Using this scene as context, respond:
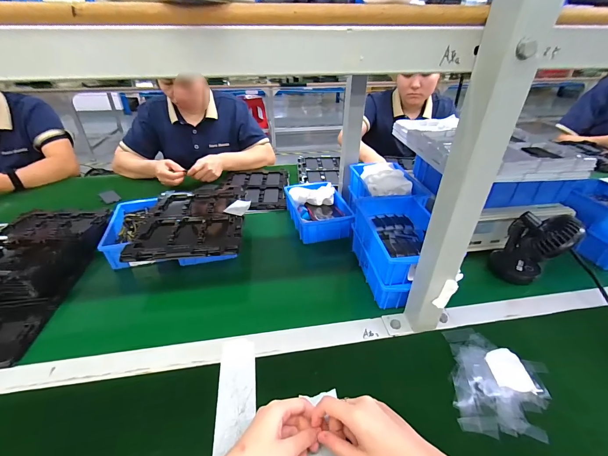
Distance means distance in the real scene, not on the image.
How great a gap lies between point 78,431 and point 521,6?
2.129 feet

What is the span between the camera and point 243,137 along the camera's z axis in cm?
111.4

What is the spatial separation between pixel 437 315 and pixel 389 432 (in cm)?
21.3

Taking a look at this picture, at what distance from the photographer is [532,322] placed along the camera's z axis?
0.55 metres

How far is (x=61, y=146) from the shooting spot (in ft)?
3.39

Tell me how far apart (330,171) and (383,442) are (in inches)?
34.14

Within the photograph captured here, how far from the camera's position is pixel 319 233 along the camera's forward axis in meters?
0.69

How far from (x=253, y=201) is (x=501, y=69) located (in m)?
0.68

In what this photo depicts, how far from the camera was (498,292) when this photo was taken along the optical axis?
2.151ft

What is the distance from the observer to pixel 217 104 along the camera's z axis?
3.481 ft

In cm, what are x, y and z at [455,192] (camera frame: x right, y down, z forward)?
(18.1, -4.3, 34.9)

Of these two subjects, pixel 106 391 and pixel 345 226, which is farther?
pixel 345 226

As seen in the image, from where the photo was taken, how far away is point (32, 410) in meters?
0.39

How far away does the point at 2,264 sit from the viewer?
57.3 centimetres

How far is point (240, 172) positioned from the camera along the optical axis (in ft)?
3.42

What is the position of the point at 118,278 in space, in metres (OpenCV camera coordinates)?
(-0.411, 0.111, 0.647)

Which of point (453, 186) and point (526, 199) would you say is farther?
point (526, 199)

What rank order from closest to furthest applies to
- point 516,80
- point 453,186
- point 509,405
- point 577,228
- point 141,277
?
point 516,80
point 453,186
point 509,405
point 577,228
point 141,277

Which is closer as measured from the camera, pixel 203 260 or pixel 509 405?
pixel 509 405

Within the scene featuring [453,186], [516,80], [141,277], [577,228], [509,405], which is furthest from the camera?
[141,277]

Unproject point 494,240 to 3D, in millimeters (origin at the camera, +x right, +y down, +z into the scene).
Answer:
(448, 29, 688)

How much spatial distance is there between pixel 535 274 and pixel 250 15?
2.276 feet

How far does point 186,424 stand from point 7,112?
125.5 cm
